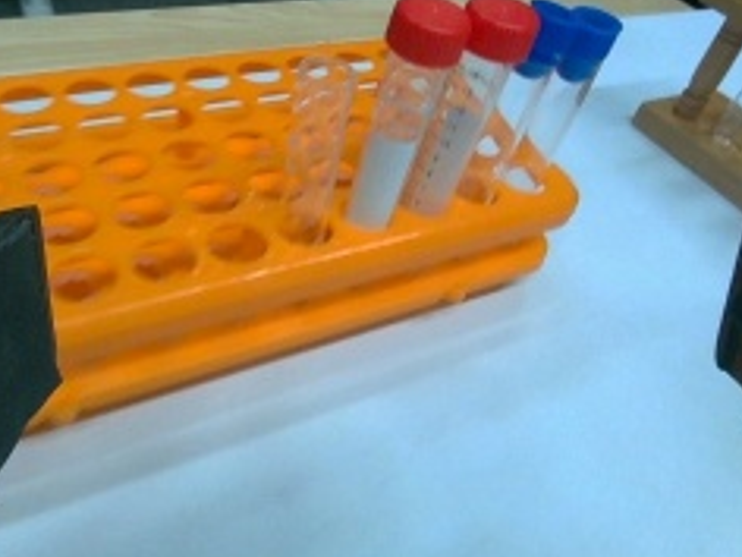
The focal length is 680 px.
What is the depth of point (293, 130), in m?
0.19
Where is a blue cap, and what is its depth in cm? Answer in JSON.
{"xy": [595, 23], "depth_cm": 20.8}
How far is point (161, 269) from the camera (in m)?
0.20
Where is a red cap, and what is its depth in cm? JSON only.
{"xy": [429, 23], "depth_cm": 17.1}
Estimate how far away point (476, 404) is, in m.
0.23
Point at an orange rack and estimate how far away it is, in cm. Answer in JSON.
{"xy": [136, 146], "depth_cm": 23.1}
